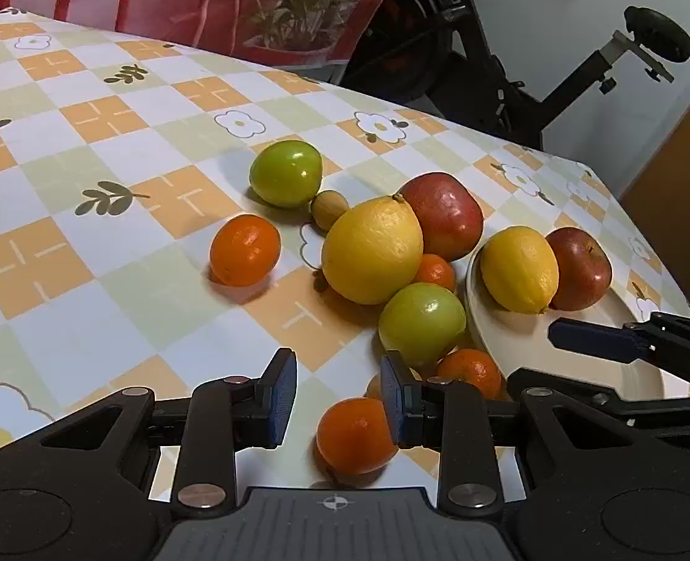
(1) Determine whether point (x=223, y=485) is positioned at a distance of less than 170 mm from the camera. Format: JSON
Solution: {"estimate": true}
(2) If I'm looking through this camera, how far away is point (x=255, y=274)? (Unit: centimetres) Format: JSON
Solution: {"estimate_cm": 24.0}
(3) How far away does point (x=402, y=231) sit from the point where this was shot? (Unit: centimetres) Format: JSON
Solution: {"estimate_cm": 24.8}
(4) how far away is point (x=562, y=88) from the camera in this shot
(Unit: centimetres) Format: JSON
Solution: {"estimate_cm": 107.1}
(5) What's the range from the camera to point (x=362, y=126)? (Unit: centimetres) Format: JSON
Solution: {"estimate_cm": 43.8}
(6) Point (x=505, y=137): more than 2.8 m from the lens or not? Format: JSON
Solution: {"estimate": false}
